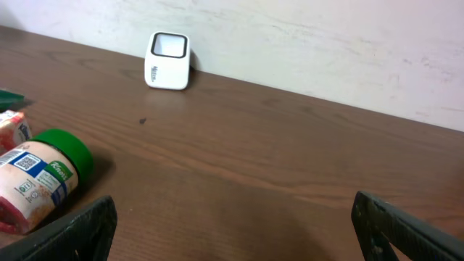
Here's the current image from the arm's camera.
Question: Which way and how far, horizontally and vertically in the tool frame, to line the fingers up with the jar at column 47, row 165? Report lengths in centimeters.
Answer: Left: 16.8 cm, then down: 4.7 cm

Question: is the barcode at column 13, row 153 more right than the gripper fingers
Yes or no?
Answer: No

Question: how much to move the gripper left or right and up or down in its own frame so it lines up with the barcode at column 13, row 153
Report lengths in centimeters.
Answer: Left: 19.4 cm, then down: 3.5 cm

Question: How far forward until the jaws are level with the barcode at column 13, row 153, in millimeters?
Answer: 108 mm

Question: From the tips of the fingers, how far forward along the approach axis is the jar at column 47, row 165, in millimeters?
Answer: 107 mm

